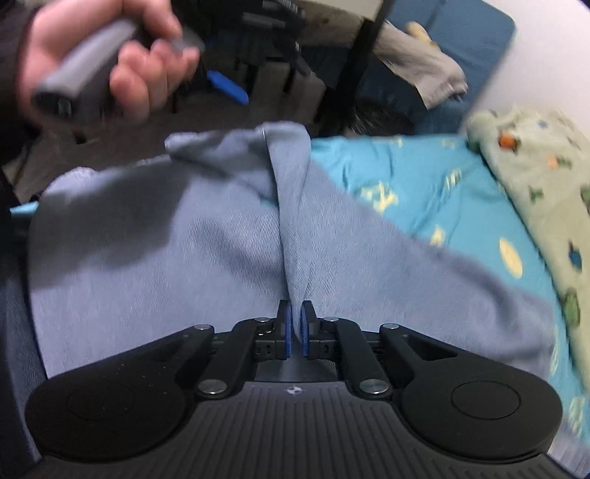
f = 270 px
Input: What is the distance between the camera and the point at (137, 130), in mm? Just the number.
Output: 846
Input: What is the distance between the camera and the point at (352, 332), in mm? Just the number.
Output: 89
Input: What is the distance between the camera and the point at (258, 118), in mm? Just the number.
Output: 1062
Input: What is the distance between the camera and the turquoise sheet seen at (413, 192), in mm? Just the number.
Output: 344
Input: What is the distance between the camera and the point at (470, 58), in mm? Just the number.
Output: 765
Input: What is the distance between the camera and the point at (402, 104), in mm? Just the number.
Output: 819
